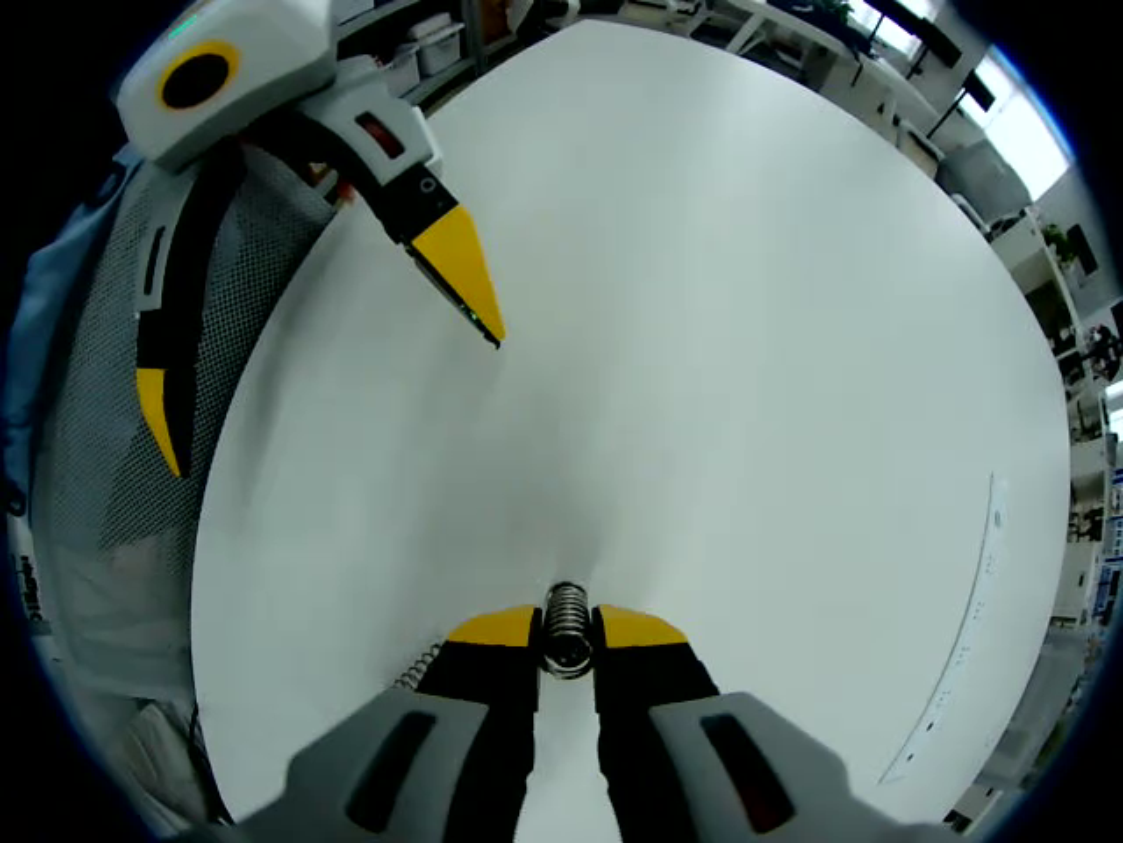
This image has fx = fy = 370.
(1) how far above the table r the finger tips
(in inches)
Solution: 1.2 inches
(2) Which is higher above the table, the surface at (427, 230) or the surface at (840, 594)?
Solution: the surface at (427, 230)
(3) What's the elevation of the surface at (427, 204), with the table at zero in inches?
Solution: 3.2 inches
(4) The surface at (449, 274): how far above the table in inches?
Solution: 2.6 inches
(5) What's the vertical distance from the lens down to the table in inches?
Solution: 6.5 inches
